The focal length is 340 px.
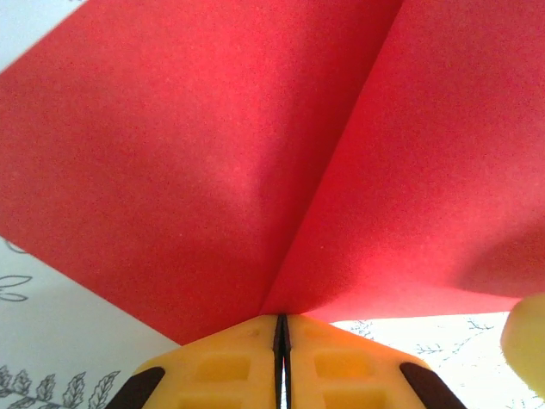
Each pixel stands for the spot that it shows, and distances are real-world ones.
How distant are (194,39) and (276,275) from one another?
57mm

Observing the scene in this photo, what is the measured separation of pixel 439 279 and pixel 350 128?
0.056m

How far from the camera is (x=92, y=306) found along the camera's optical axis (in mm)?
70

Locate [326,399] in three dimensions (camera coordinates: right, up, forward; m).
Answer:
(0.009, -0.033, 0.056)

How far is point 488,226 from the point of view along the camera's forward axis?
0.088 m

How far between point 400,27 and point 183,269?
0.072 meters

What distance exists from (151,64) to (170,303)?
5.1 centimetres

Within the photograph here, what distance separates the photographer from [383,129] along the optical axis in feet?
0.261

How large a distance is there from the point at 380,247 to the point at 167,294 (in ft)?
0.182

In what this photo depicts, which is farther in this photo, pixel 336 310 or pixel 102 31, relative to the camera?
pixel 336 310

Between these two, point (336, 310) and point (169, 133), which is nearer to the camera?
point (169, 133)

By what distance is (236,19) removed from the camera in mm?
65

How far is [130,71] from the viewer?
0.061 metres

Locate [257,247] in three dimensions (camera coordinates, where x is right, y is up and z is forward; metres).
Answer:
(-0.004, -0.011, 0.083)

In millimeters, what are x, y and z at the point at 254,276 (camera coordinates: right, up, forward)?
(-5, -18, 85)

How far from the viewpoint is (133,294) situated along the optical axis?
73 mm

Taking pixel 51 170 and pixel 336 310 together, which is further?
pixel 336 310

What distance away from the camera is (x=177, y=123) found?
0.218 feet

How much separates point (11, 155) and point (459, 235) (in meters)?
0.103

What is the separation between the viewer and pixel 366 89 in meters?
0.078

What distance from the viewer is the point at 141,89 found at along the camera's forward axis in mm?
62
